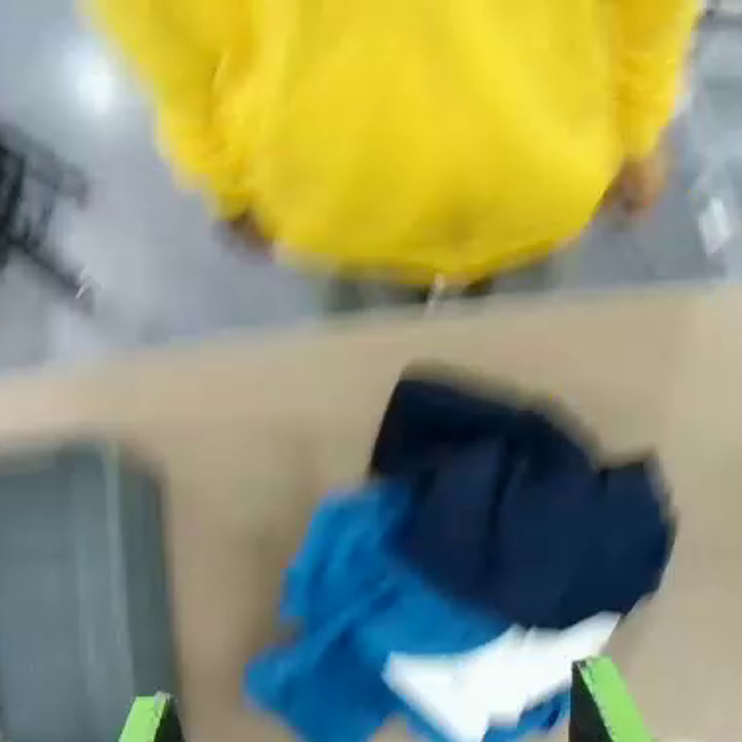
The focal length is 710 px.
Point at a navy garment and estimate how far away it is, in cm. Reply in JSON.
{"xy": [541, 537], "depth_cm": 46.7}
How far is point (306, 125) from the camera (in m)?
0.51
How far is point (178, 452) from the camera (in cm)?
62.7
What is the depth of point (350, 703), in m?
0.58
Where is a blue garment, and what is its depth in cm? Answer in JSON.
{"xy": [358, 606], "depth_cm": 48.4}
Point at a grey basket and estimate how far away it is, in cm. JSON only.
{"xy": [38, 563], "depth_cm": 62.1}
